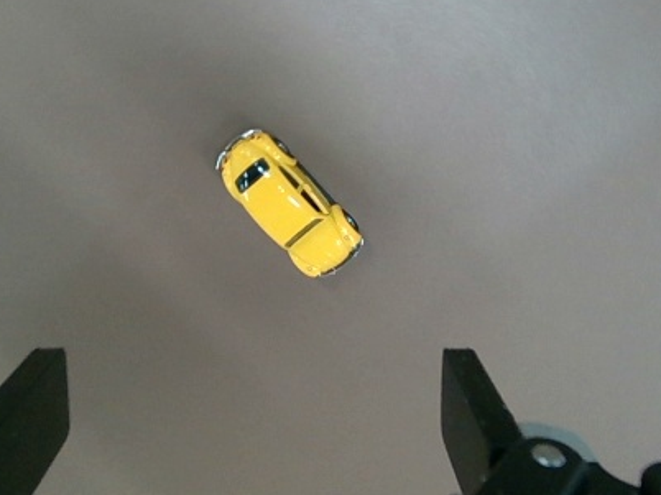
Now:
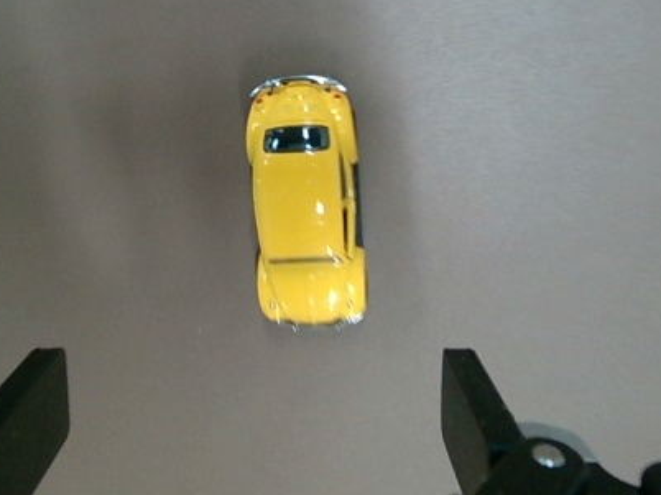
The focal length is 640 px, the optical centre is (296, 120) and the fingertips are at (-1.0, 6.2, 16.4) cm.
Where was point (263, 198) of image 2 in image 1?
[259, 216]
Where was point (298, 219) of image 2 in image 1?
[285, 212]
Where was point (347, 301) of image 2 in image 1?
[346, 237]
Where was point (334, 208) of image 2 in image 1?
[296, 195]
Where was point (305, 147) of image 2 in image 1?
[262, 174]
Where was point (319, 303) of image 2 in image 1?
[333, 251]
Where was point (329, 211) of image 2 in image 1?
[296, 198]
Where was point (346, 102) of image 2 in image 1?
[268, 136]
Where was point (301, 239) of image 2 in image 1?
[294, 221]
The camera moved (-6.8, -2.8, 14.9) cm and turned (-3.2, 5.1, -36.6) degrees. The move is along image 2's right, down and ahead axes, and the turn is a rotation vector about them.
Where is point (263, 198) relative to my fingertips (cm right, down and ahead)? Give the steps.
Same point in image 1: (259, 216)
Lens distortion: small
With the camera's turn undone = (259, 216) rotated by (3.2, -5.1, 36.6) degrees = (166, 124)
Shift in x = 166 − 263 = -97 px
Pixels from centre = 166 − 296 = -130 px
Depth = (focal length × move right − pixels from centre × move ahead) ÷ shift = (640 × (-6.8) − (-130) × 14.9) ÷ (-97) = (-4352 − (-1937)) ÷ (-97) = -2415 ÷ (-97) = 24.9 cm
Right of the camera = (x − centre x) × depth ÷ focal length = (263 − 296) × 24.9 ÷ 640 = -1.3 cm
Down from the camera = (y − centre y) × depth ÷ focal length = (198 − 120) × 24.9 ÷ 640 = 3.0 cm
Offset = (right, down, depth) − fingertips = (-1.3, 3.0, 24.9) − (-1.0, 6.2, 16.4) = (-0.3, -3.2, 8.5) cm
Between the fingers? no
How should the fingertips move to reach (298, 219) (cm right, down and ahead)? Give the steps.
Same point in image 1: (285, 212)
Lens distortion: small
With the camera's turn undone = (285, 212) rotated by (3.2, -5.1, 36.6) degrees = (190, 136)
Shift in x = 190 − 298 = -108 px
Pixels from centre = 190 − 296 = -106 px
Depth = (focal length × move right − pixels from centre × move ahead) ÷ shift = (640 × (-6.8) − (-106) × 14.9) ÷ (-108) = (-4352 − (-1579.4)) ÷ (-108) = -2772.6 ÷ (-108) = 25.7 cm
Right of the camera = (x − centre x) × depth ÷ focal length = (298 − 296) × 25.7 ÷ 640 = 0.1 cm
Down from the camera = (y − centre y) × depth ÷ focal length = (219 − 120) × 25.7 ÷ 640 = 4.0 cm
Offset = (right, down, depth) − fingertips = (0.1, 4.0, 25.7) − (-1.0, 6.2, 16.4) = (1.1, -2.2, 9.3) cm
Between the fingers? no
